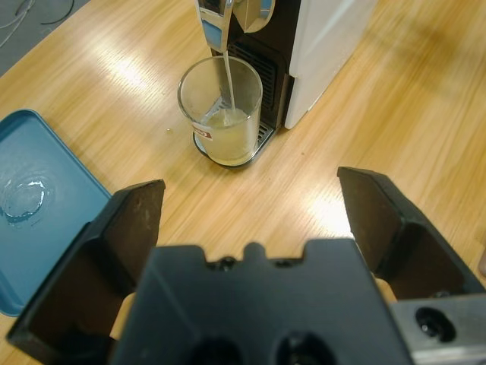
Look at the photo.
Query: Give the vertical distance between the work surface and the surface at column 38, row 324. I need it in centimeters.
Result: Its height is 21.0 cm.
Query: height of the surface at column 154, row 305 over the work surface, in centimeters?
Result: It's 21.7 cm up.
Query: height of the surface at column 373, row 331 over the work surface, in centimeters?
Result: It's 22.2 cm up.
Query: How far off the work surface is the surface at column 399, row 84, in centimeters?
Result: Its height is 0.0 cm.
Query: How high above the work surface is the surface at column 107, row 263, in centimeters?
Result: Its height is 18.9 cm.
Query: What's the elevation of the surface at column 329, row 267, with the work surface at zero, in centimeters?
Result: It's 21.3 cm up.
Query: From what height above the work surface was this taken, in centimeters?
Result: It's 26.8 cm up.
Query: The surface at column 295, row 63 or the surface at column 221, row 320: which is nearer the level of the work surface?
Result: It's the surface at column 295, row 63.
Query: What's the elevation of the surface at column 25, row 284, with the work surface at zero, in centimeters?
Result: Its height is 0.0 cm.
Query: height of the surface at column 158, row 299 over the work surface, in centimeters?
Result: It's 21.7 cm up.
